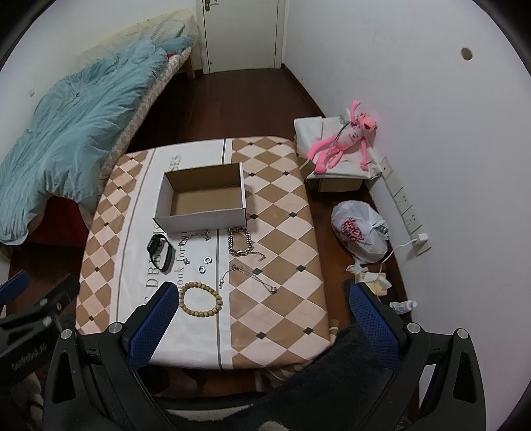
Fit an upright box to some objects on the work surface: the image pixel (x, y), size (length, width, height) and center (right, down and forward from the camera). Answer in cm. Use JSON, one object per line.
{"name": "black smartwatch", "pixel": [154, 247], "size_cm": [7.3, 5.2, 2.6], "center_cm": [-21.4, 7.2, 37.4]}
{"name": "white cardboard box", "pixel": [212, 197], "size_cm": [18.8, 13.6, 7.0], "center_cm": [-13.7, -3.7, 41.8]}

